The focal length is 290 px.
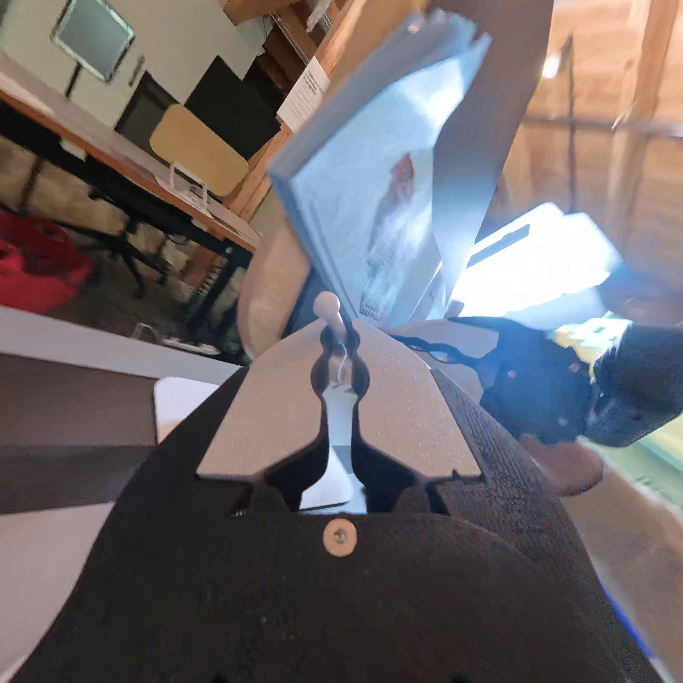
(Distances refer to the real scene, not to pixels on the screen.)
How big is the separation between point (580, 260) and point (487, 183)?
0.348m

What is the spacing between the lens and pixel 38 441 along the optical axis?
193mm

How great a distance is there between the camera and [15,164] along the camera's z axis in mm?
2188

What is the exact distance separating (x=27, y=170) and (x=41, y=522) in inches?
134.63

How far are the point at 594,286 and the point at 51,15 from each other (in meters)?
6.187

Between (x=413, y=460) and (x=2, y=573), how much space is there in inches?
8.46

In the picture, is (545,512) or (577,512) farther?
(577,512)

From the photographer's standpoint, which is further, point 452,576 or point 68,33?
point 68,33

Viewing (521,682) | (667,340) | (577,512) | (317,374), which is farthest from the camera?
(577,512)

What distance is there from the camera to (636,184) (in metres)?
2.970

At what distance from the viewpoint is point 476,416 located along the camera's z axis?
79 mm

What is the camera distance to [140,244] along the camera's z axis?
2470mm

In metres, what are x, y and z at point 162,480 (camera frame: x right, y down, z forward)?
(-0.039, 0.030, 0.062)

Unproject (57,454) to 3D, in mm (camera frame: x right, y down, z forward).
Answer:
(-193, 76, 194)

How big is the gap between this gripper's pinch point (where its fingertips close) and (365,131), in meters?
0.093

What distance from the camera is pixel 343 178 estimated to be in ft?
0.456

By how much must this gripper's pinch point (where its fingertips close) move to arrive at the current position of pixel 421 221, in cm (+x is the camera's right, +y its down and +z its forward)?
(6.4, -8.7, 8.5)

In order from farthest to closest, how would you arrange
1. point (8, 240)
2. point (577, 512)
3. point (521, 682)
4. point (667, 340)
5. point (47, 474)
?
point (8, 240) → point (577, 512) → point (47, 474) → point (667, 340) → point (521, 682)

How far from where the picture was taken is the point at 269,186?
7.516ft

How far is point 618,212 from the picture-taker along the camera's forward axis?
3.167 meters

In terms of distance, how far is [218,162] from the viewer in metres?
1.261

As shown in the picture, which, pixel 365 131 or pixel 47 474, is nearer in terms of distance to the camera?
pixel 365 131

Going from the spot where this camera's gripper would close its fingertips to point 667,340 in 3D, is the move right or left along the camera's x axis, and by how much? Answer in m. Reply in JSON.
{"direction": "right", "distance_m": 0.144}

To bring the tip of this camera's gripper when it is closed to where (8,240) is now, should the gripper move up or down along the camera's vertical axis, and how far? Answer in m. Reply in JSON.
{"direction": "up", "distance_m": 0.400}

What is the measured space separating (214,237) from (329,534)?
1.582m

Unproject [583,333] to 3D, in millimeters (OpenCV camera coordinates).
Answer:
(3950, -136, 4675)

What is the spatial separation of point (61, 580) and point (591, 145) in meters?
4.492
